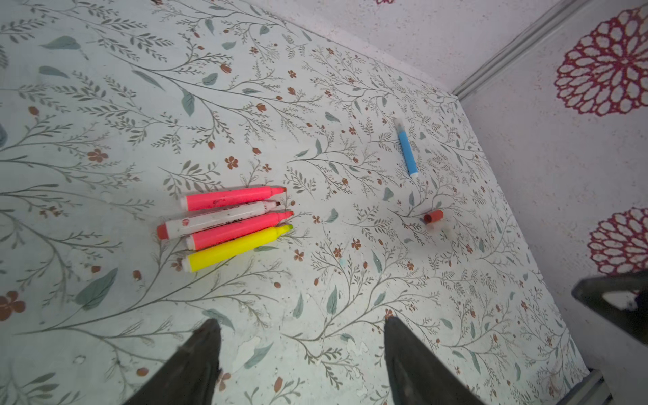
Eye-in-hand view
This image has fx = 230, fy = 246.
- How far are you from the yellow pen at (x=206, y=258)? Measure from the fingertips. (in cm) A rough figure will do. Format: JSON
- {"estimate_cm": 16}
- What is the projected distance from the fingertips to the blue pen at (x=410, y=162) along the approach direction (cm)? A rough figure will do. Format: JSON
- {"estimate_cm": 37}
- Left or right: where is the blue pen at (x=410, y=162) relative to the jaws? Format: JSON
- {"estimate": "right"}
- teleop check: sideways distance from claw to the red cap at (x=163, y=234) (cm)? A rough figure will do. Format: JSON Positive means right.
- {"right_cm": -13}
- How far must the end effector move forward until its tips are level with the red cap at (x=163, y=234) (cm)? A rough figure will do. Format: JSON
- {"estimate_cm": 12}
